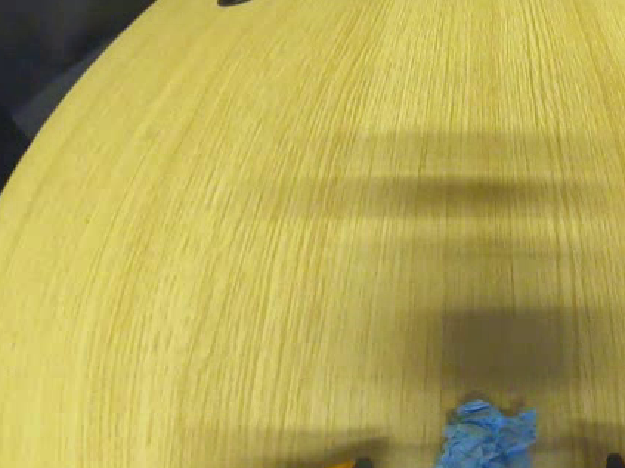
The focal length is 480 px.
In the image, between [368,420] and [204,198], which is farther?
[204,198]

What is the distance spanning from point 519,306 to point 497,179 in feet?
0.246

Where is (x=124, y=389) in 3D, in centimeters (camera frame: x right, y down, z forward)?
(-9.9, 8.0, 21.2)

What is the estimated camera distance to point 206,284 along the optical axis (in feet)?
0.746

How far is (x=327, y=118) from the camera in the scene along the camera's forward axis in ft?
0.887

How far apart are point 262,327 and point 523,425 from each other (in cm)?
11.9

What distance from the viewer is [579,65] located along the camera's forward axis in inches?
9.68

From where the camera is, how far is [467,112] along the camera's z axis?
0.244m

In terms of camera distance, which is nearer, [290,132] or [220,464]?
[220,464]

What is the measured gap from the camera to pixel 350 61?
0.302m

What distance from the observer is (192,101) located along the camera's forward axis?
32.7 cm

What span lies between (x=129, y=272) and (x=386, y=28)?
25.3 cm

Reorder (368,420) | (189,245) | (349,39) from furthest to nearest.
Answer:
(349,39) > (189,245) > (368,420)

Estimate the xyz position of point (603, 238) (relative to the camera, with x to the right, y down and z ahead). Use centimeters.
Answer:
(12.7, 0.1, 18.0)

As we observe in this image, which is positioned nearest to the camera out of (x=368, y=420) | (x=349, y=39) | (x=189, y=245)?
(x=368, y=420)

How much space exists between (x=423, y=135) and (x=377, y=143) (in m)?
0.025

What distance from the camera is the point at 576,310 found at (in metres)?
0.167

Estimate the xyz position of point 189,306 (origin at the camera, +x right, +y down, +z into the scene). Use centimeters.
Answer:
(-6.1, 3.7, 22.3)

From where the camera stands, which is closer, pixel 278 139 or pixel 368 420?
pixel 368 420

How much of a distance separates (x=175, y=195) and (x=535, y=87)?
22.0cm

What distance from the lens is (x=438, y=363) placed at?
6.86 inches

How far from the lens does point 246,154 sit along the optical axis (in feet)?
0.891

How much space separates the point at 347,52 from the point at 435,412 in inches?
10.48
